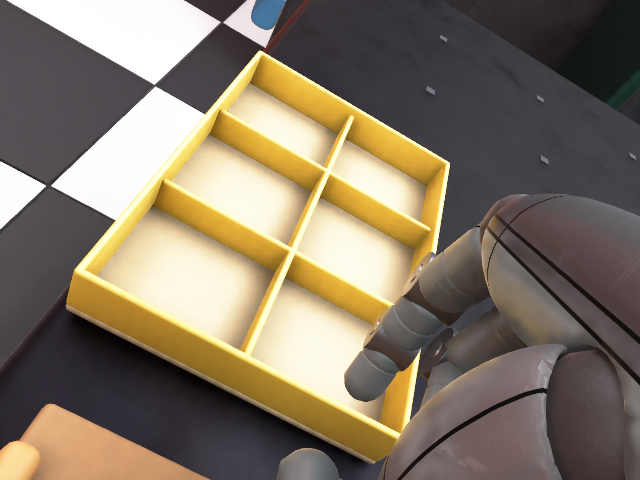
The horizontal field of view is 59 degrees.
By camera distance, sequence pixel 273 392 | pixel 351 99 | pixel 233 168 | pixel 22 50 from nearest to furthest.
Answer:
pixel 273 392
pixel 233 168
pixel 351 99
pixel 22 50

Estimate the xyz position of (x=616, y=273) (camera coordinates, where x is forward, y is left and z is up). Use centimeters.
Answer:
(8.9, -4.6, -0.5)

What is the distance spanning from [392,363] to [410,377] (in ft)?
0.356

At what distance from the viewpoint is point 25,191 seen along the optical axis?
1204 millimetres

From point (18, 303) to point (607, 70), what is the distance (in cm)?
129.3

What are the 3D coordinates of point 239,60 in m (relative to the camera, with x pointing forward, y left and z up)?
(1.871, 0.264, 0.589)

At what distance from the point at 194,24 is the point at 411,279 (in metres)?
1.893

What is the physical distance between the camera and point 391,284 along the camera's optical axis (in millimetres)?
394

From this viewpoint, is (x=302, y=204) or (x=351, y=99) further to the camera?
(x=351, y=99)

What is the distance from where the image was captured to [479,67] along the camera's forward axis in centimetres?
72.9

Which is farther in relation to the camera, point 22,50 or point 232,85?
point 22,50

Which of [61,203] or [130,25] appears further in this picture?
[130,25]

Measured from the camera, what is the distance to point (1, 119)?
1.294 meters

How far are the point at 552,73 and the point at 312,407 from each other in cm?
73.4

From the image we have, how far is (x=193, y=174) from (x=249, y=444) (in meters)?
0.178

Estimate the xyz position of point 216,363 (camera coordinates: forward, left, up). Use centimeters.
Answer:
(28.0, 5.1, -6.1)

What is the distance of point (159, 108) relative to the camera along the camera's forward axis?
1.552 metres

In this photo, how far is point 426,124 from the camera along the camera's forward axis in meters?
0.573

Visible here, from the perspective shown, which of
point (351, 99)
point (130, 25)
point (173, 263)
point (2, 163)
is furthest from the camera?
point (130, 25)

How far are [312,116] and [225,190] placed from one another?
0.426ft

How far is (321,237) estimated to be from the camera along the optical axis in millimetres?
392

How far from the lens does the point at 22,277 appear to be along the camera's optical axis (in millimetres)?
1084

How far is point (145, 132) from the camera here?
1.471m
